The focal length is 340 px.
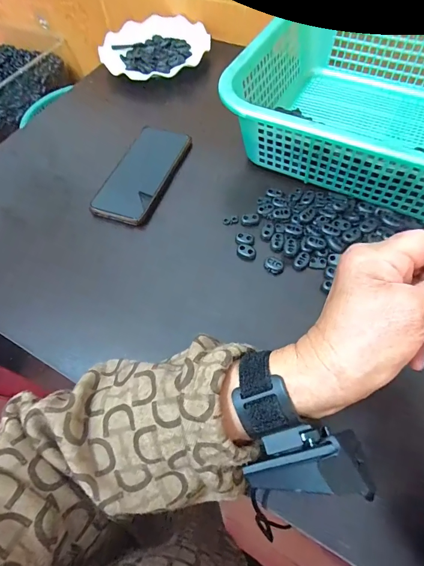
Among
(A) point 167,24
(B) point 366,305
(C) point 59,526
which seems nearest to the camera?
(B) point 366,305

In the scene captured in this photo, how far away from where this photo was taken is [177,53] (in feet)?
1.82

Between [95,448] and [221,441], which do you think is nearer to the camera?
[221,441]

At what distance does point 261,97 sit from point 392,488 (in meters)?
0.47

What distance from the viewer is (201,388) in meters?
0.21

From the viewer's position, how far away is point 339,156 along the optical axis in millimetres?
347

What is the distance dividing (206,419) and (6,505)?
12.3 centimetres

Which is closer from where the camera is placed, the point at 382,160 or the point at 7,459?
the point at 7,459

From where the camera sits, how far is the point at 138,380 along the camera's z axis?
0.797 feet

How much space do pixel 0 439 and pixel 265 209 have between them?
329 mm

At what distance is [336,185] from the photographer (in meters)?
0.39

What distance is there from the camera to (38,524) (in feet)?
0.64

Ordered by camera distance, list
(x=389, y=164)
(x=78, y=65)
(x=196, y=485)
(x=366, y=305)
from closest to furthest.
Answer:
(x=366, y=305)
(x=196, y=485)
(x=389, y=164)
(x=78, y=65)

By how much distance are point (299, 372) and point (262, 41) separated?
39.4 centimetres

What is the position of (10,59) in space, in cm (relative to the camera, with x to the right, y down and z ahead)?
(-47.6, -52.9, 79.9)

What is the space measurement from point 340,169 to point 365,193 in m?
0.04

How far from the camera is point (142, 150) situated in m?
0.45

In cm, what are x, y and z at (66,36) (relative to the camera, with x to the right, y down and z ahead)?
(-32.4, -54.9, 75.5)

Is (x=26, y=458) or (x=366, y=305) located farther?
(x=26, y=458)

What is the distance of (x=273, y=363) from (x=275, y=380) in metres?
0.01

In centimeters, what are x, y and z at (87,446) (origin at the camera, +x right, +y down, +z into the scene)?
(-8.5, 11.1, 23.1)

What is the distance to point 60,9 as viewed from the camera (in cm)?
72.3

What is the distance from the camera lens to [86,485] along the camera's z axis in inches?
8.63
